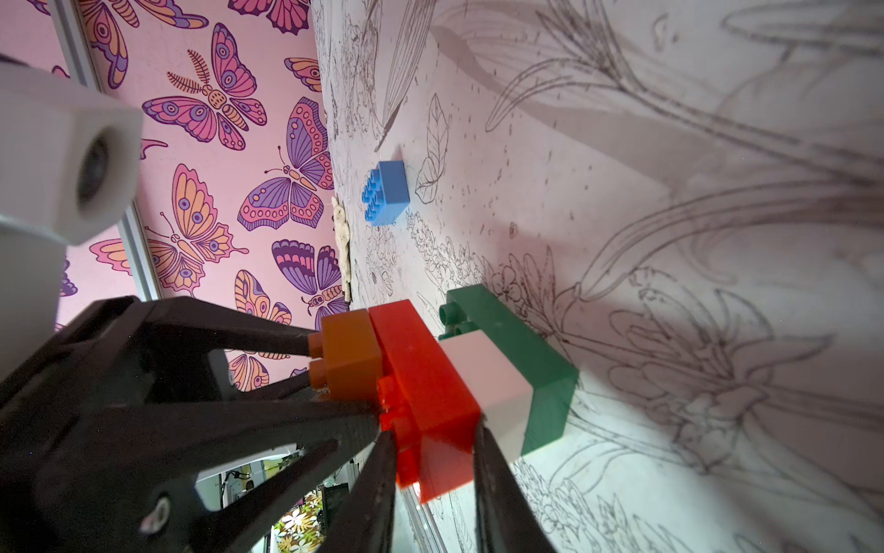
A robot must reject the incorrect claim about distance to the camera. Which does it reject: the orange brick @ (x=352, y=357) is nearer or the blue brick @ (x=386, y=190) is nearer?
The blue brick is nearer
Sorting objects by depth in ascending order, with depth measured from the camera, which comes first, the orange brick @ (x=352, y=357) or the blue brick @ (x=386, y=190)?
The orange brick
